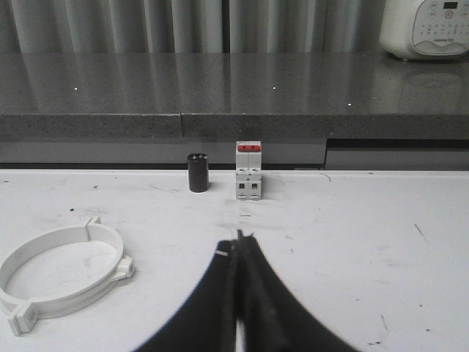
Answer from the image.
How wide is the dark cylinder, so I know how far to open the claw?
0.028 metres

How wide is the white breaker, so I know how far to open the claw?
1: 0.020 metres
2: 0.034 metres
3: 0.012 metres
4: 0.058 metres
2

I'd like the real length of the white breaker, please.
1: 0.036 metres
2: 0.054 metres
3: 0.080 metres
3

Whats the length of the dark cylinder
1: 0.057 metres
2: 0.021 metres
3: 0.035 metres
1

How much distance separates the camera from the dark cylinder?
1: 2.170 metres
2: 0.511 metres
3: 1.053 metres
4: 4.470 metres
2

